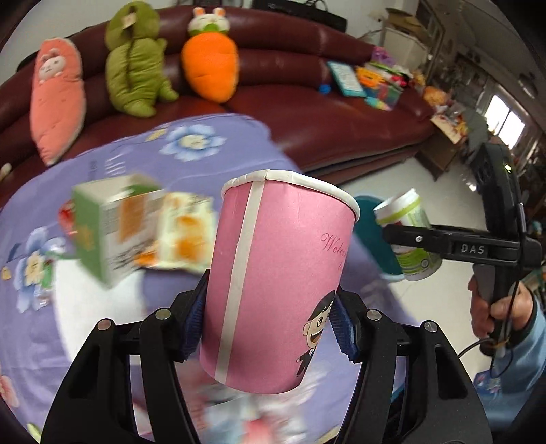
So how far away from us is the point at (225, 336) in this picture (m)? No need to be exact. It's 0.07 m away.
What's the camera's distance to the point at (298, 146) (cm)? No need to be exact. Depth: 62 cm.
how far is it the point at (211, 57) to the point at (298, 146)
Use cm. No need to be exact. It's about 52 cm.
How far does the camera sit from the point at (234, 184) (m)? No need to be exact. Maybe 0.09 m.
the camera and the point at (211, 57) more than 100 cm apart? no
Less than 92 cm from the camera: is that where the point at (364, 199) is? yes
